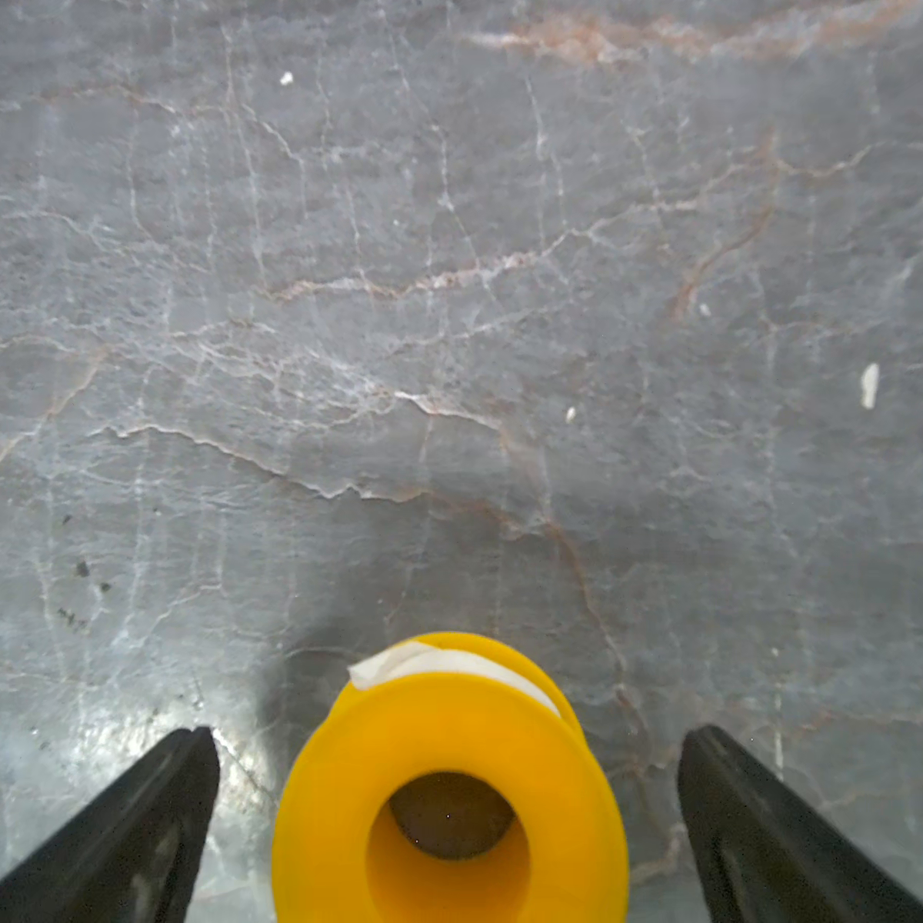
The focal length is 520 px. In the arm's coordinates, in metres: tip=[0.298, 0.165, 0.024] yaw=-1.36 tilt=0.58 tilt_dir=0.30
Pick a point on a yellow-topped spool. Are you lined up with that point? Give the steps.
Yellow-topped spool: pixel (423, 725)
Going straight down, the gripper lands at: (449, 753)
Offset right in the picture ≈ -0.004 m
Offset up in the picture ≈ 0.009 m
Picture right, in the arm's axes = (cos(yaw), sin(yaw)) = (cos(-1.36), sin(-1.36)) = (0.209, -0.978)
Picture up, in the arm's axes = (-sin(yaw), cos(yaw)) = (0.978, 0.209)
Move = offset right × picture right + offset up × picture up = -0.004 × (0.209, -0.978) + 0.009 × (0.978, 0.209) = (0.008, 0.006) m
Target = tip + move = (0.298, 0.165) + (0.008, 0.006) = (0.306, 0.171) m
Distance to move = √(0.008² + 0.006²) = 0.010 m
Lined up (within 0.02 m)? 0.010 < 0.02, so yes
